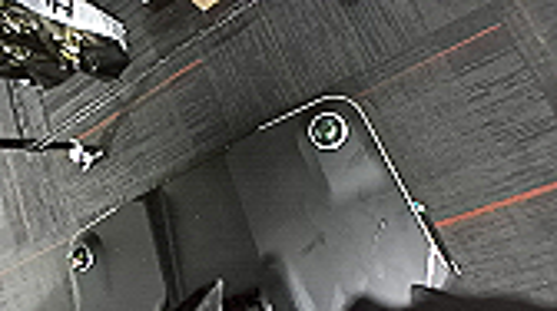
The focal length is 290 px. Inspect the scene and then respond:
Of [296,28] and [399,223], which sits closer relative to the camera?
[399,223]

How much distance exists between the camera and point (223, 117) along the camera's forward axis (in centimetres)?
78.3

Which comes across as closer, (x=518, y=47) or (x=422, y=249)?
(x=422, y=249)

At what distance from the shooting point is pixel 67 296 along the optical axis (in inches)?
37.72

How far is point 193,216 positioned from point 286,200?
6.84 inches

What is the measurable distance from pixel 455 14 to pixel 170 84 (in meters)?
0.726

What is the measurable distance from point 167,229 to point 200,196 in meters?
0.093

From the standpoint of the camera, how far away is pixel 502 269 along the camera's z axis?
1.891 feet

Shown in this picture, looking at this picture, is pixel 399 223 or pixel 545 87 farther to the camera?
pixel 545 87

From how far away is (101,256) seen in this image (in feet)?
1.855

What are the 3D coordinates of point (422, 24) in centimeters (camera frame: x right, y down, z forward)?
(33.3, -29.3, 63.0)

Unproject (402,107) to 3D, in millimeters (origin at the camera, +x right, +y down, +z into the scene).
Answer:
(294, -113, 642)

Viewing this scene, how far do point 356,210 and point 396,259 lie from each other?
3.09 inches

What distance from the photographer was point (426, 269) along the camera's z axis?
0.359 m

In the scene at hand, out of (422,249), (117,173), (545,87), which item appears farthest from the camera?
(117,173)

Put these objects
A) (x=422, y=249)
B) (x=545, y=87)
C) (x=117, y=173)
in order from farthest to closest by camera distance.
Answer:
(x=117, y=173), (x=545, y=87), (x=422, y=249)

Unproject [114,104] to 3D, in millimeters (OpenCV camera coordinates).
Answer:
(-491, -170, 909)

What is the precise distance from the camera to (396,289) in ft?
1.204

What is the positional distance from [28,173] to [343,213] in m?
1.151

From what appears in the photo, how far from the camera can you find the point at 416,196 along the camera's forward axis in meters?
0.631

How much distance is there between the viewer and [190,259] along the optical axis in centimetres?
50.4

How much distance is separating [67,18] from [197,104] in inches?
13.56

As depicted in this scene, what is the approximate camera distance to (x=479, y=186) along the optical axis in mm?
592
